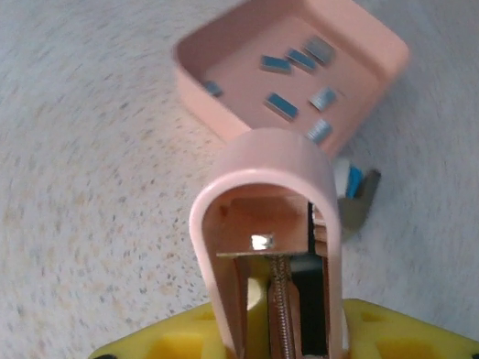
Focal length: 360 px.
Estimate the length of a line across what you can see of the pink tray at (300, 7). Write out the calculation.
Physical span ≈ 14.0 cm
Edge pixels: (220, 16), (358, 125)
Span in the image = √((358 - 220)² + (125 - 16)²) = 176 px
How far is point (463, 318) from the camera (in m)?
0.260
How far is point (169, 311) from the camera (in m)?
0.204
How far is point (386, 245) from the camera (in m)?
0.268
